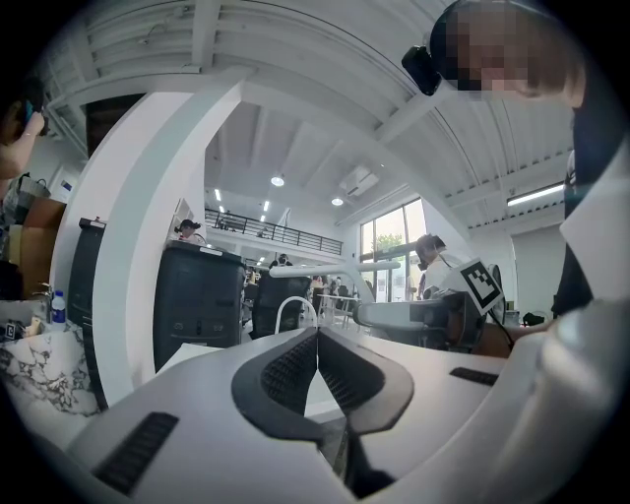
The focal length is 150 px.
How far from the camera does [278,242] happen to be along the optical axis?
5.95m

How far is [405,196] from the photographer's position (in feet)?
15.59

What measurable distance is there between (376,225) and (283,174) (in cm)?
441.9

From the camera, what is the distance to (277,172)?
18.109 feet

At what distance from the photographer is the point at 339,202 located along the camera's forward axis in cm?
633.2

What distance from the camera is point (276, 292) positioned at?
1220mm

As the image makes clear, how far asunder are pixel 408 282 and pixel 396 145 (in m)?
4.28

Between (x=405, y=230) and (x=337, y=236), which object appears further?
(x=337, y=236)

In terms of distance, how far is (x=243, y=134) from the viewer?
388.5cm

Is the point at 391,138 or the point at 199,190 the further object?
the point at 199,190

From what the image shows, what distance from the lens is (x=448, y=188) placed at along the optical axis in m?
1.86

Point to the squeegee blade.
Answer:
(321,270)

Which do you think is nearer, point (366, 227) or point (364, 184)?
point (364, 184)

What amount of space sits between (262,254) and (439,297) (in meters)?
6.20

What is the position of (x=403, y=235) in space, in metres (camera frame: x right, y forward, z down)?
(3.102, 4.808, -0.559)

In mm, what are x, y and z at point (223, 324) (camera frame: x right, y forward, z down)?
(-566, 781, 452)

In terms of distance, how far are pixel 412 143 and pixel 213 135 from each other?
2033 mm

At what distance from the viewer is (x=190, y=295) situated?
2.218ft
